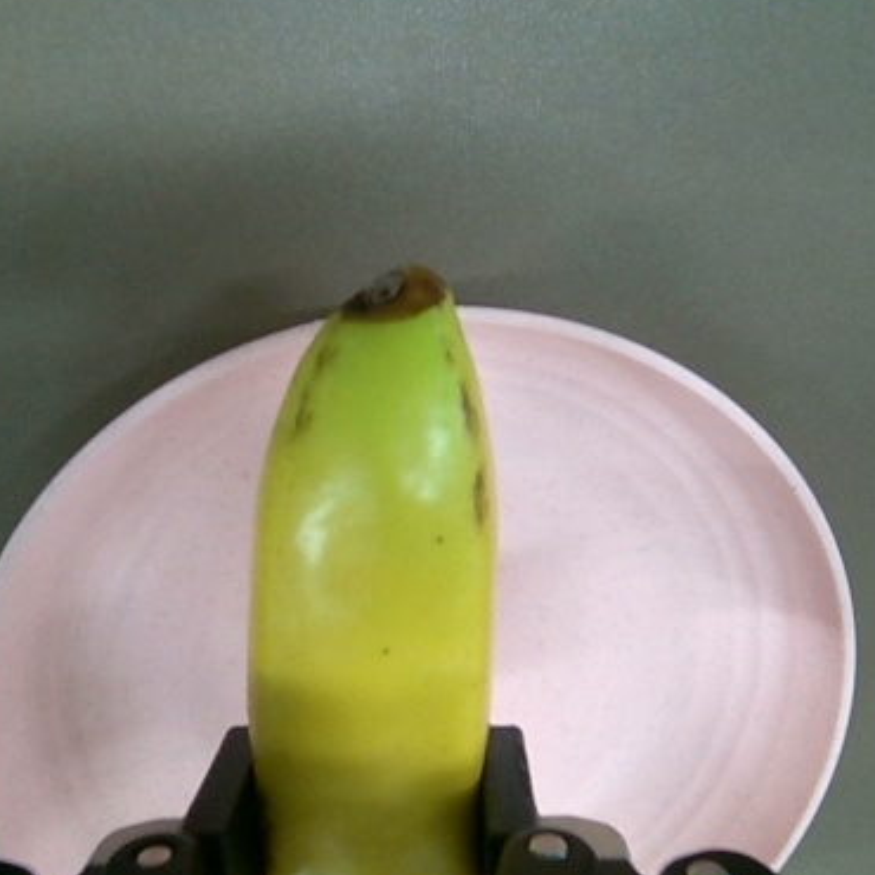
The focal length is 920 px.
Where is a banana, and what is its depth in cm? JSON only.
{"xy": [377, 495], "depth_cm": 12.8}
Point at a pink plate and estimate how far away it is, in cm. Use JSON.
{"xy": [672, 601], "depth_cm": 22.0}
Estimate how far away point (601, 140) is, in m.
0.189
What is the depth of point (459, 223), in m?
0.190
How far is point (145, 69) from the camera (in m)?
0.173
